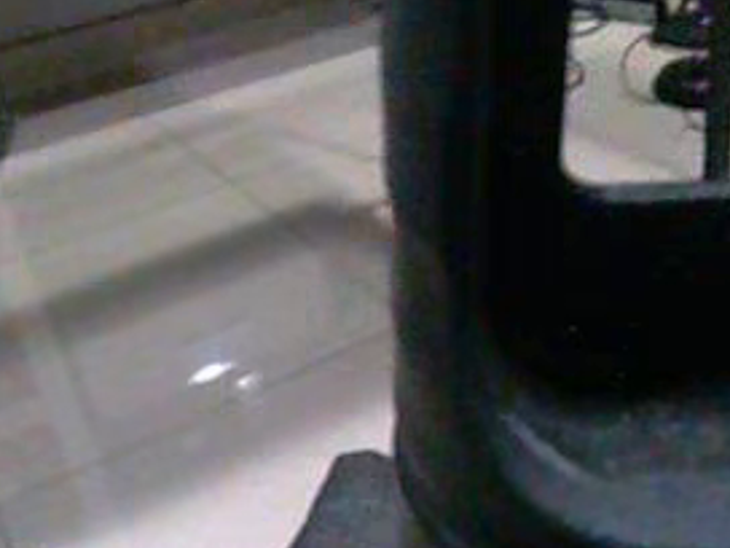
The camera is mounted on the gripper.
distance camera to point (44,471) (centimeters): 119
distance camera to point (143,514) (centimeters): 111
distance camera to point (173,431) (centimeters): 122
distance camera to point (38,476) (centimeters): 119
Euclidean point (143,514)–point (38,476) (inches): 6
